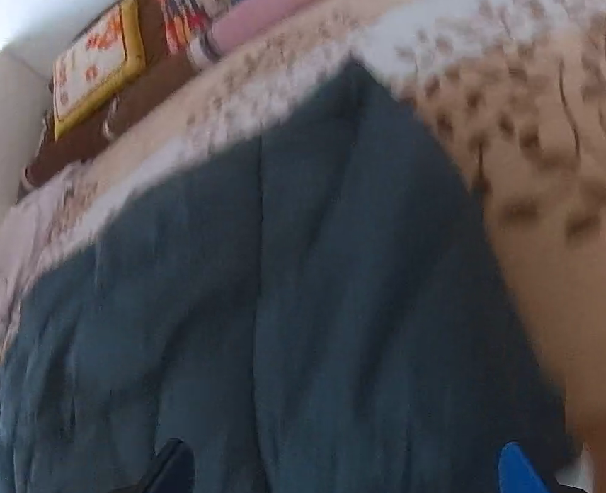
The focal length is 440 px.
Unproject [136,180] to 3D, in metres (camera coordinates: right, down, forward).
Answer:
(-0.278, -0.120, 0.698)

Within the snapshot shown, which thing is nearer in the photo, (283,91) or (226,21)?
(283,91)

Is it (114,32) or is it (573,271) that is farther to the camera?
(114,32)

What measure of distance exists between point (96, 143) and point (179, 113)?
40.5cm

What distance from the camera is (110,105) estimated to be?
1064mm

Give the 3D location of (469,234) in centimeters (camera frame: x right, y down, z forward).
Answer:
(8.3, -0.8, 21.1)

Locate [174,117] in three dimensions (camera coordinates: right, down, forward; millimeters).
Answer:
(-251, -260, 811)

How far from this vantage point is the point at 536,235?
8.79 inches

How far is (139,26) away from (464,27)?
3.453 feet

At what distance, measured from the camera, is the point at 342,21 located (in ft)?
2.065

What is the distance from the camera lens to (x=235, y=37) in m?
0.878

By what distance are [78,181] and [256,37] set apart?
1.879 feet

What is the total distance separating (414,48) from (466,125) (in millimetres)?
177

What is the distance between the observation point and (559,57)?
308mm

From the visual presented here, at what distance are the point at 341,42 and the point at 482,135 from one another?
340 millimetres

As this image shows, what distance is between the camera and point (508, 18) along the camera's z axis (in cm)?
38.9

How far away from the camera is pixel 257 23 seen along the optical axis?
0.859m

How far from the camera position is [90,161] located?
3.544 feet

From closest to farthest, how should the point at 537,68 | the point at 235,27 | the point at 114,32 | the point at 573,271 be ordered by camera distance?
1. the point at 573,271
2. the point at 537,68
3. the point at 235,27
4. the point at 114,32

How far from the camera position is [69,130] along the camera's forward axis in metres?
1.129

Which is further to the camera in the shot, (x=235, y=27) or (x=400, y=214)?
(x=235, y=27)

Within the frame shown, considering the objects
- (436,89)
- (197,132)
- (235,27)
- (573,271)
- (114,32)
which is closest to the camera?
(573,271)

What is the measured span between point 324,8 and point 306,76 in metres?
0.315
